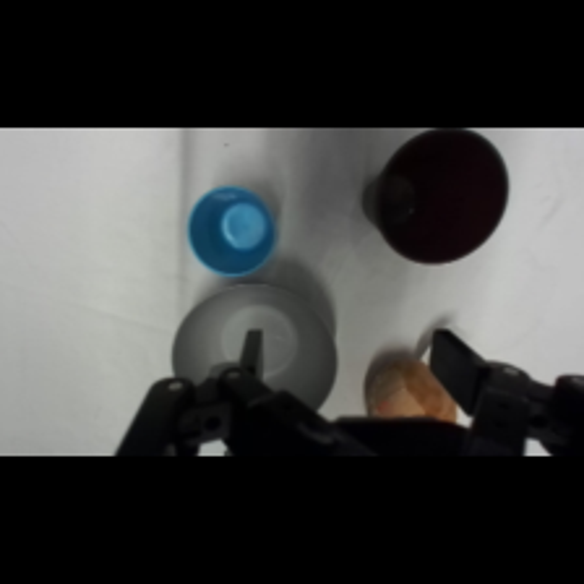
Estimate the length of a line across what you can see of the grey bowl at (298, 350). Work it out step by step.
Actual size ≈ 16.4 cm
Opposite edges: (184, 323), (334, 356)
Apparent size = √((334 − 184)² + (356 − 323)²) = 154 px
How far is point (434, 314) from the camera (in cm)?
38.1
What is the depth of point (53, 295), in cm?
38.5
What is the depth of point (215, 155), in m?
0.34
